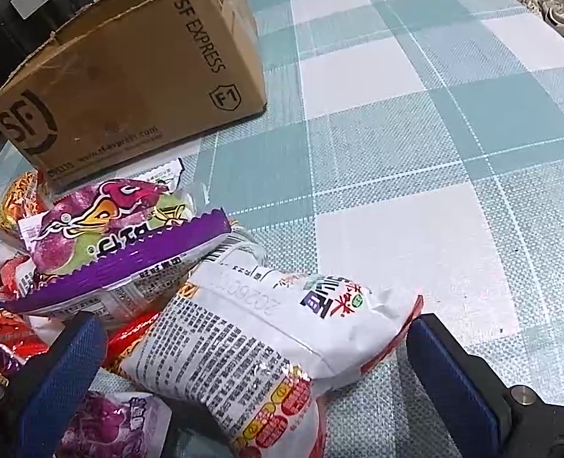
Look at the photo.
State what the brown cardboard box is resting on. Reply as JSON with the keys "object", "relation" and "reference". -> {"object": "brown cardboard box", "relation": "on", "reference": "checked tablecloth"}
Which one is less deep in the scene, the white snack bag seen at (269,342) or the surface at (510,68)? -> white snack bag seen at (269,342)
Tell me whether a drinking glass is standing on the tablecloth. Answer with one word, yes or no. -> No
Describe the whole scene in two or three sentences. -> Several shiny snack packets in white, purple, red and orange are piled on a table covered with a teal and white checked cloth. A brown cardboard box with dark printing stands behind them. Two dark gripper fingers reach in from the bottom left and right, on either side of a white packet.
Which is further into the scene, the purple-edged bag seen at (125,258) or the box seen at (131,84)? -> box
